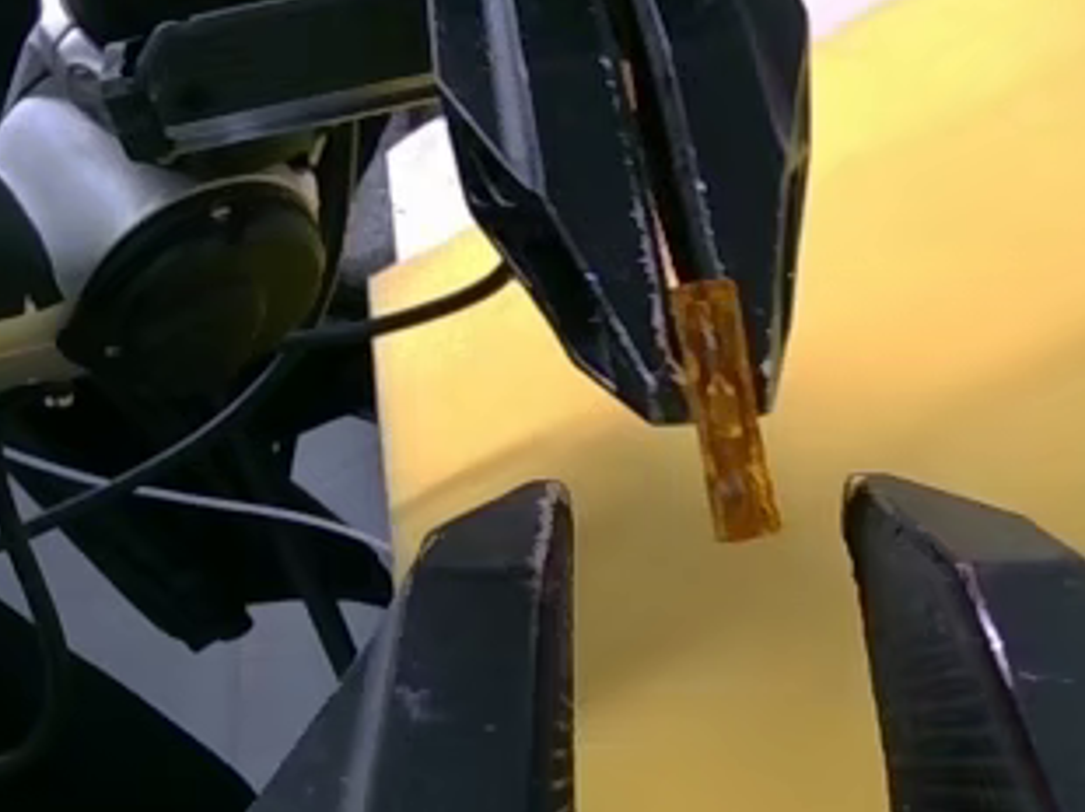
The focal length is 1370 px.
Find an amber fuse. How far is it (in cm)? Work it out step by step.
Position in the image: (719, 407)
Opposite edges: (699, 281), (748, 538)
Apparent span = √((748 - 699)² + (538 - 281)²) = 262 px
True span ≈ 2.0 cm
Depth = focal length × true span / apparent span = 1370 × 2.0 / 262 = 10.5 cm
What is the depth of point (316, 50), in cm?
16.3
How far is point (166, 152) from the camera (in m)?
0.171
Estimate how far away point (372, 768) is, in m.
0.064
